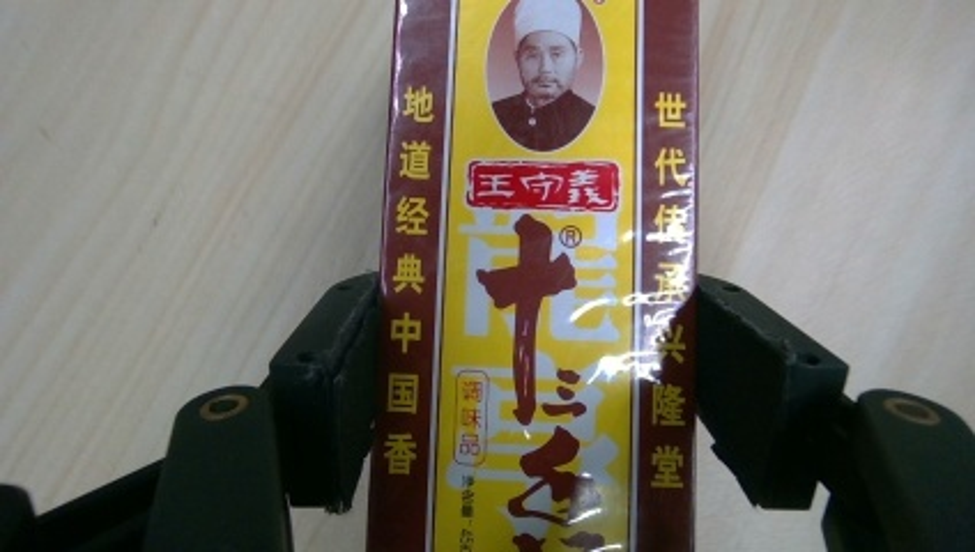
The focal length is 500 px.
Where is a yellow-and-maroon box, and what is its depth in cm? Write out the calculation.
Pixel: (532, 454)
Edges: (382, 274), (695, 277)
Size in the image = √((695 − 382)² + (277 − 274)²) = 313 px
Real size ≈ 5.2 cm
Distance from the camera = focal length × real size / size in the image = 500 × 5.2 / 313 = 8.3 cm
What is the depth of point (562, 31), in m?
0.085
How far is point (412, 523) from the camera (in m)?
0.081
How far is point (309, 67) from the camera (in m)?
0.155
